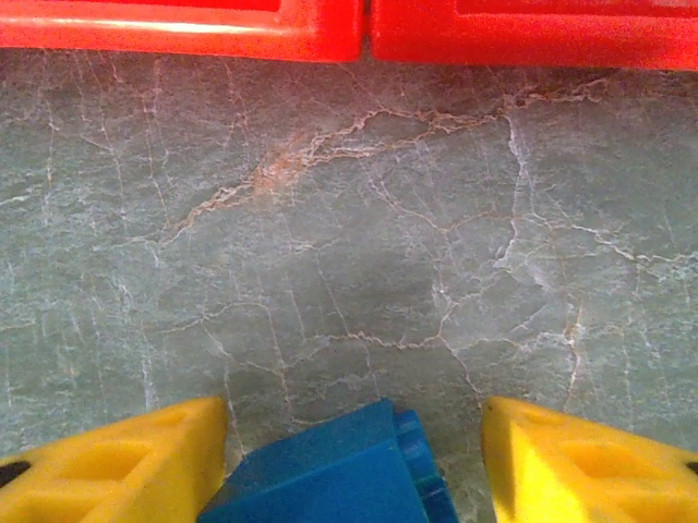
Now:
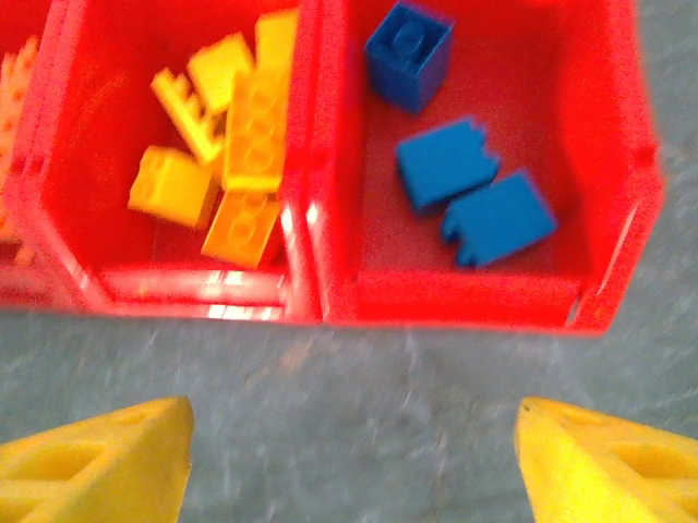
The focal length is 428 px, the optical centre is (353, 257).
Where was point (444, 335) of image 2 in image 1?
[582, 130]
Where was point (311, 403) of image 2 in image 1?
[318, 257]
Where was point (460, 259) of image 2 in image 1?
out of view
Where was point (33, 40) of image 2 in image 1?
out of view
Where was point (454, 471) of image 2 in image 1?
[598, 381]
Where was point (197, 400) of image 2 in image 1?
[89, 253]
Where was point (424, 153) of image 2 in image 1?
out of view
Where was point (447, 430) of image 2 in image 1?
[586, 307]
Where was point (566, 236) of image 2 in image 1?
out of view
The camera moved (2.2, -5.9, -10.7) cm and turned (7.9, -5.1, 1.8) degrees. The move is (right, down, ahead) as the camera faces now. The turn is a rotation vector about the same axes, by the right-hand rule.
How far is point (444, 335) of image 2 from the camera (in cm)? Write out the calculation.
Same point in image 1: (582, 130)
Lens distortion: small
Corrected for the turn = (582, 130) rotated by (-7.9, 5.1, -1.8) degrees = (622, 179)
Parallax in x = 622 − 444 = 178 px
Pixels from centre = 622 − 353 = 269 px
Depth = (focal length × move right − pixels from centre × move ahead) ÷ parallax = (428 × 2.2 − 269 × (-10.7)) ÷ 178 = (941.6 − (-2878.3)) ÷ 178 = 3819.9 ÷ 178 = 21.5 cm
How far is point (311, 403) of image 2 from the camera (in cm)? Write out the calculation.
Same point in image 1: (318, 257)
Lens distortion: small
Corrected for the turn = (318, 257) rotated by (-7.9, 5.1, -1.8) degrees = (357, 317)
Parallax in y = 317 − 403 = -86 px
Pixels from centre = 317 − 257 = 60 px
Depth = (focal length × move down − pixels from centre × move ahead) ÷ parallax = (428 × (-5.9) − 60 × (-10.7)) ÷ (-86) = (-2525.2 − (-642)) ÷ (-86) = -1883.2 ÷ (-86) = 21.9 cm
